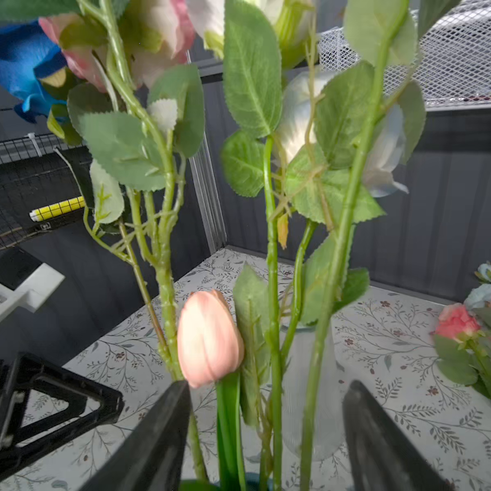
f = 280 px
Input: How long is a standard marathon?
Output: A standard marathon is about 42.2 kilometres long.
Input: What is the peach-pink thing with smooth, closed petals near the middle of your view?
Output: It is a tulip, which looks artificial.
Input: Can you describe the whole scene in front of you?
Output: Several artificial-looking flowers with green stems and leaves stand close in front of the gripper, including a pink tulip and a blue bloom at the upper left. Behind them is a white surface with a grey leafy pattern, enclosed by dark grey panels. More flowers are at the right edge, and a black object sits at the lower left.
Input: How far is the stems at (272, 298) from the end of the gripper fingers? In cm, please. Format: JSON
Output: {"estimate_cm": 5.0}
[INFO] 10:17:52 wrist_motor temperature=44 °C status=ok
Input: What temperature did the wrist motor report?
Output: 44 °C
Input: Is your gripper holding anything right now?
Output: No, the gripper's fingers look open, with nothing clearly held between them.
